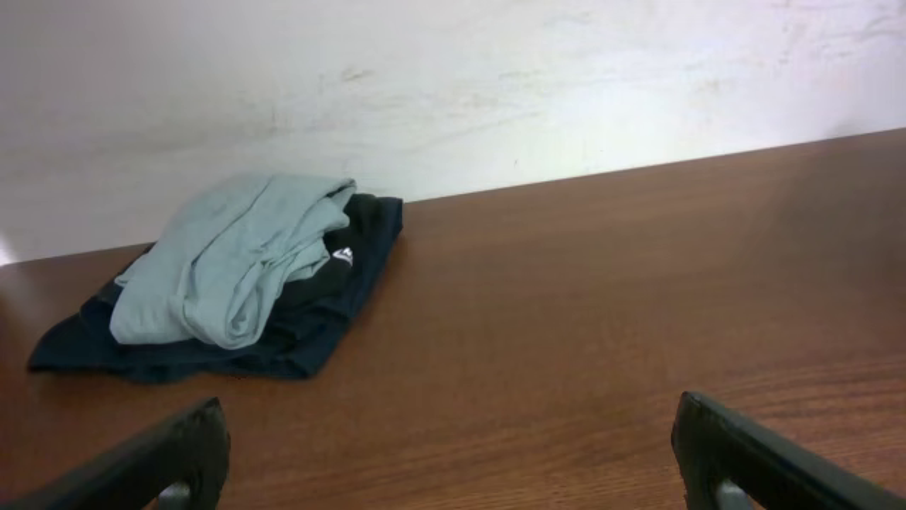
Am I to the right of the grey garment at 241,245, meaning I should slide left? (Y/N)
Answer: Y
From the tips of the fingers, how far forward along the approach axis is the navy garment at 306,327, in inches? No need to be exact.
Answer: approx. 9 inches
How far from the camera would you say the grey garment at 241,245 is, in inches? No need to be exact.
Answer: approx. 15 inches
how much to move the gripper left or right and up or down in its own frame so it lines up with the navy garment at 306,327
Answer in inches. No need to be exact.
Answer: 5 inches to the left / 6 inches down
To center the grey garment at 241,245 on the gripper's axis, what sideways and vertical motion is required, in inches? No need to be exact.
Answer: 7 inches to the left / 4 inches down
